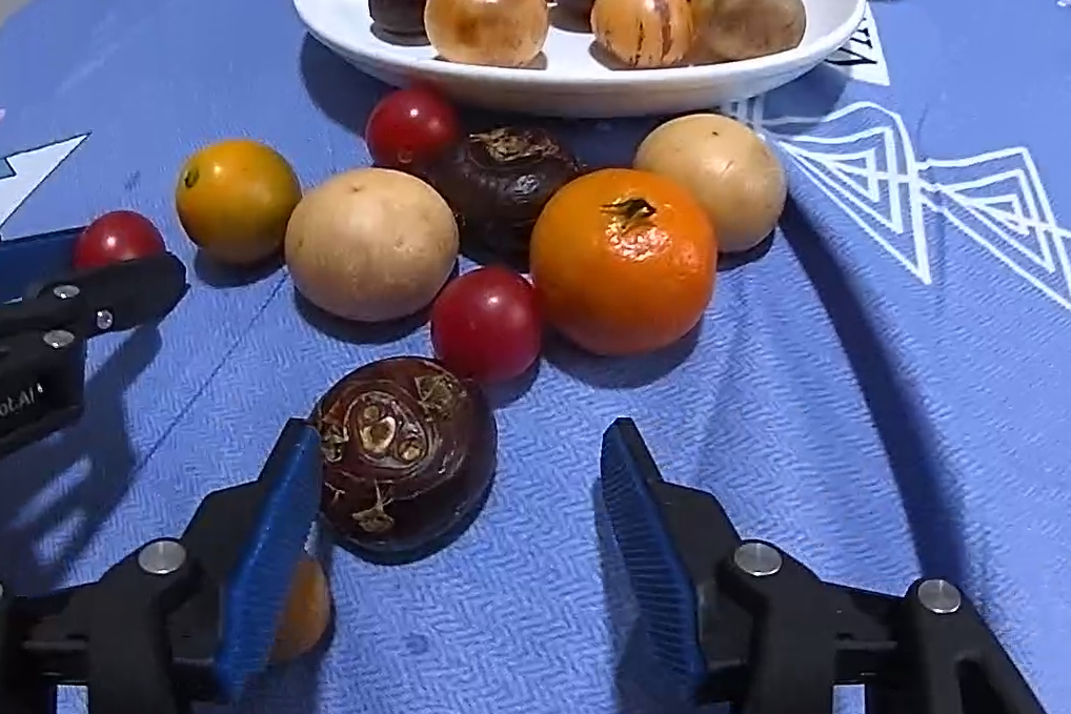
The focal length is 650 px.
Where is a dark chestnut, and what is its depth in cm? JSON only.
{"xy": [404, 432], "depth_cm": 12.5}
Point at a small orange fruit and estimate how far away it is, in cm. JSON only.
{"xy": [620, 247], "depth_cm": 13.4}
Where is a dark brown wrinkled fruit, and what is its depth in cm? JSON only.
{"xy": [498, 181], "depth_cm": 17.3}
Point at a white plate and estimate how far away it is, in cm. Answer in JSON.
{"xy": [573, 85], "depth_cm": 17.8}
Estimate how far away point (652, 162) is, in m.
0.170
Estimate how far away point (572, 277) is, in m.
0.139
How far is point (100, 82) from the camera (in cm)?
31.1
